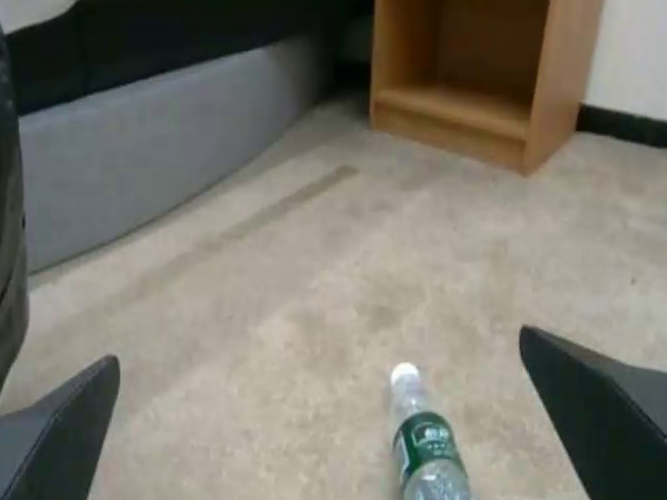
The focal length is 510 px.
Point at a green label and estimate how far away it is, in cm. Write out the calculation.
Pixel: (428, 458)
Edges: (396, 455), (453, 435)
Size in pixels = √((453 − 396)² + (455 − 435)²) = 60 px
Physical size ≈ 5.2 cm
Distance = focal length × physical size / size in pixels = 510 × 5.2 / 60 = 44.2 cm
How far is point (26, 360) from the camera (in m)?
0.637
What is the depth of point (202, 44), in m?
0.925
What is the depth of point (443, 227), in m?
0.880
